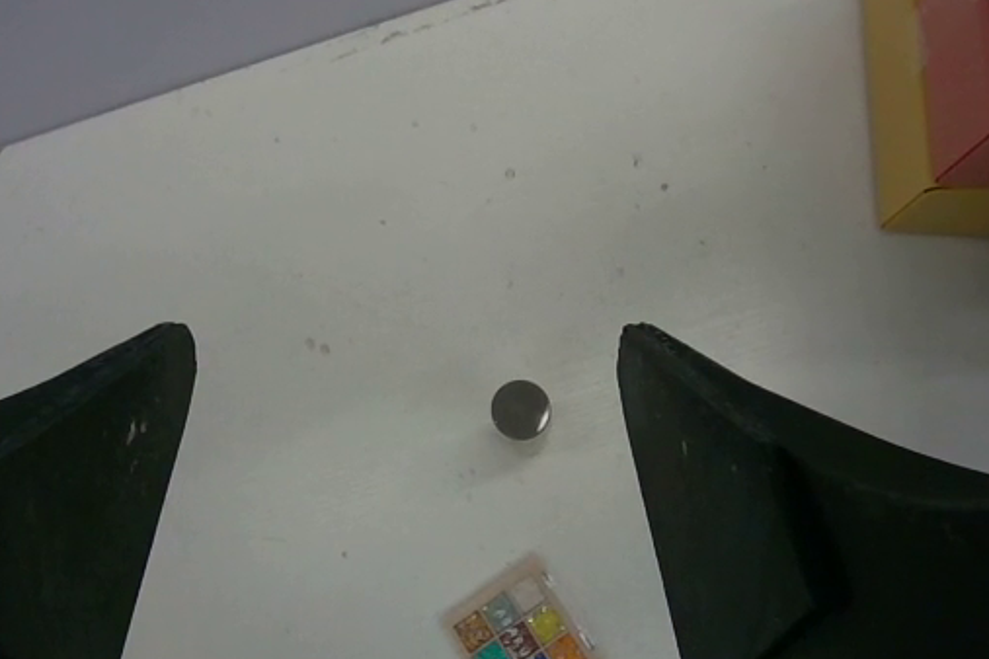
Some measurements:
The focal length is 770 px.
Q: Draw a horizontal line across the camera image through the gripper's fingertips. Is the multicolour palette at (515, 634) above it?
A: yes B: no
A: B
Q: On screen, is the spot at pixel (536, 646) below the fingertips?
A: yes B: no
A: A
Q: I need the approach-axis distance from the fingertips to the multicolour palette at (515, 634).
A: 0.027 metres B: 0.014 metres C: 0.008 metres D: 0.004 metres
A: A
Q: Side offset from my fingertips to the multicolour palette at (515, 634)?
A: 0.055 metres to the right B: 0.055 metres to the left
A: A
